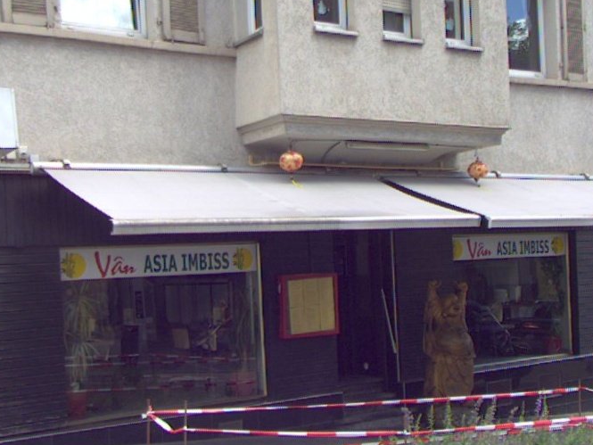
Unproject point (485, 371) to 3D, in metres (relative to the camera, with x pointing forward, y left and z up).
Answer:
(11.94, -2.51, -1.94)

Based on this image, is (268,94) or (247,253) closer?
(268,94)

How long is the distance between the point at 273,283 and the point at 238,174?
52.2 inches

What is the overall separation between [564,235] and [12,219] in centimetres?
840

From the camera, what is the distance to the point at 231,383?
10.1 m

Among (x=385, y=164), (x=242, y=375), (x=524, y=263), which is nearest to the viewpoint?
(x=242, y=375)

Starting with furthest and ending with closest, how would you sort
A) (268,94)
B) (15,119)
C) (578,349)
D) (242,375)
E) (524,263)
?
1. (524,263)
2. (578,349)
3. (242,375)
4. (268,94)
5. (15,119)

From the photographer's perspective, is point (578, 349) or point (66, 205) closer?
point (66, 205)

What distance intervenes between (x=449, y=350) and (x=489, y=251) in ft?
6.93

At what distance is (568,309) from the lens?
522 inches

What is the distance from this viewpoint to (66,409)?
882 centimetres

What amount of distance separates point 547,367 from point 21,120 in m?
8.18

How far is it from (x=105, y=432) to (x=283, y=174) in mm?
3353

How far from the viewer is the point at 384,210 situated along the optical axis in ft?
28.7

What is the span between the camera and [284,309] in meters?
10.1

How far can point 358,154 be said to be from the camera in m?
10.8

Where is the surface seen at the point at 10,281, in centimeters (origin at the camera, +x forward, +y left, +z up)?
(836, 281, -55)

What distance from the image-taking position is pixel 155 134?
9.45 m

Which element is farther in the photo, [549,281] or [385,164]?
[549,281]

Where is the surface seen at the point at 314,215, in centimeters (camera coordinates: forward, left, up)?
(811, -15, 5)

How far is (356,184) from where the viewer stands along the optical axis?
9.95m

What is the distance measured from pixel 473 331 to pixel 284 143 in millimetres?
5207

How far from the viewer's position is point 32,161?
833 centimetres
